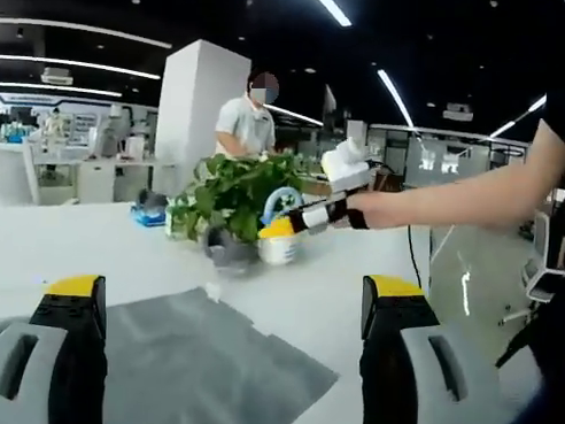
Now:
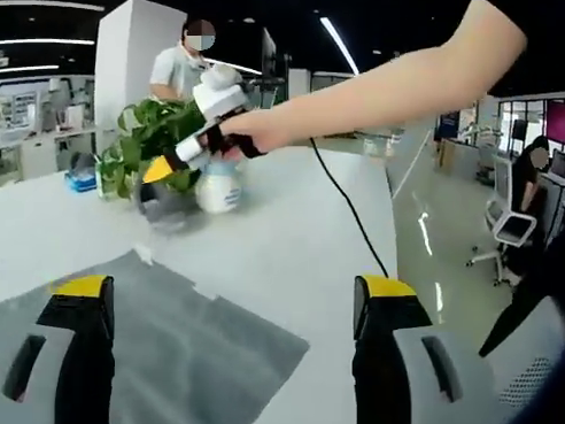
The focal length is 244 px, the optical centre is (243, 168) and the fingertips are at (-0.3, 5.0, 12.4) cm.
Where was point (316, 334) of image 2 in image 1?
[346, 369]
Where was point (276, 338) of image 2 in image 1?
[313, 369]
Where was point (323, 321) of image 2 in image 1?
[353, 360]
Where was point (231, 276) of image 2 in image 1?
[284, 318]
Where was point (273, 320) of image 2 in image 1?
[314, 355]
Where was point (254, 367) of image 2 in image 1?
[293, 388]
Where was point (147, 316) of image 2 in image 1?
[211, 342]
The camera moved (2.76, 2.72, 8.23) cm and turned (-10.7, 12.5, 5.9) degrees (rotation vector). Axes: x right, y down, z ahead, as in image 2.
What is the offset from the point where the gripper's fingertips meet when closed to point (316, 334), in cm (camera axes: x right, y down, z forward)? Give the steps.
Same point in image 1: (346, 369)
Lens distortion: too large to triangulate
Depth by eye: about 23.9 cm
Right of the camera: about 9.1 cm
Down from the camera: about 20.5 cm
Offset = (right, down, depth) - fingertips = (9.1, 20.5, 23.9) - (-0.3, 5.0, 12.4) = (9.4, 15.5, 11.5) cm
Would closing now pinch that exact spot? no
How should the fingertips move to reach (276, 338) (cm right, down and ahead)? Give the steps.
Same point in image 1: (313, 369)
Lens distortion: too large to triangulate
Depth by eye: about 23.8 cm
Right of the camera: about 4.0 cm
Down from the camera: about 20.4 cm
Offset = (right, down, depth) - fingertips = (4.0, 20.4, 23.8) - (-0.3, 5.0, 12.4) = (4.3, 15.4, 11.4) cm
Would closing now pinch that exact spot? no
